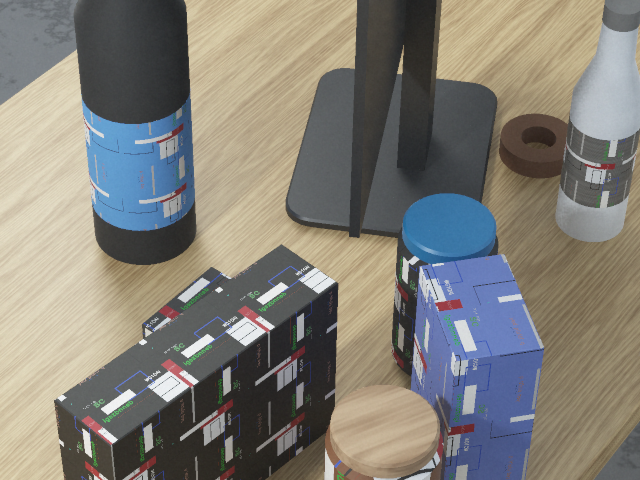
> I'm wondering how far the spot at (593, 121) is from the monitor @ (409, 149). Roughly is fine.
~0.2 m
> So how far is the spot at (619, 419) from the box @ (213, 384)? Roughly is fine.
~0.4 m
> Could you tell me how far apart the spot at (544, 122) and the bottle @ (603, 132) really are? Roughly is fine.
~0.2 m
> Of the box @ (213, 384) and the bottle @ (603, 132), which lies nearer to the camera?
the box
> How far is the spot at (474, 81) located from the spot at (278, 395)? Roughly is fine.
~0.5 m
